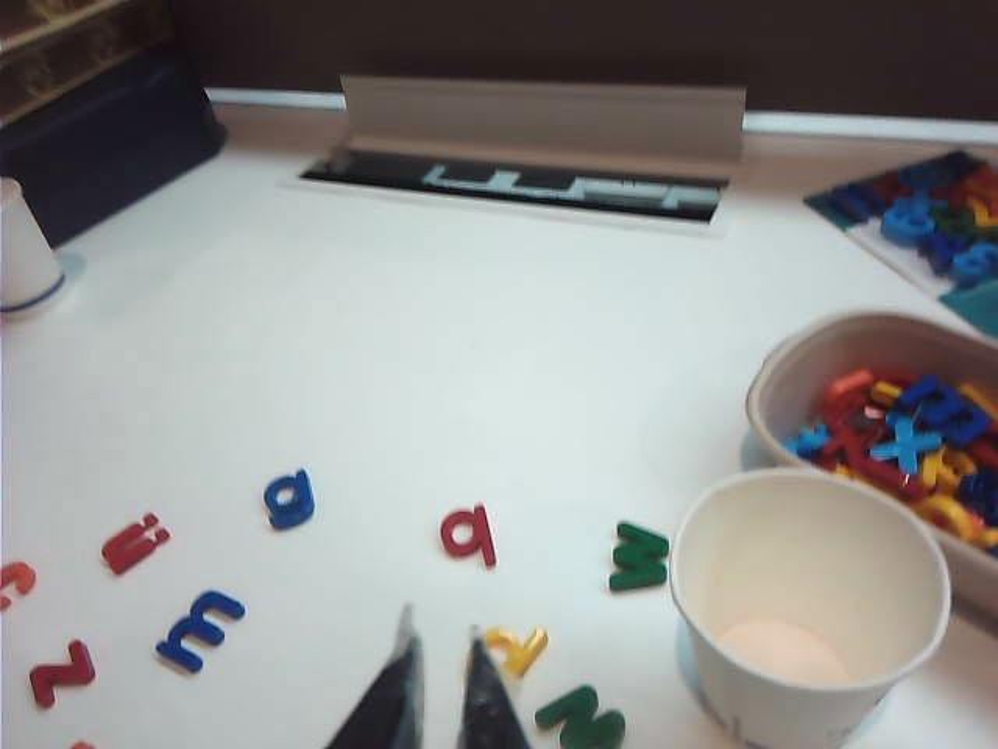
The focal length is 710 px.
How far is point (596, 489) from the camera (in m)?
0.34
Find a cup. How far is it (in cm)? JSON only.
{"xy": [811, 609], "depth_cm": 26.0}
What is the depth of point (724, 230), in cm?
48.6
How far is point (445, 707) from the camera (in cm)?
27.5
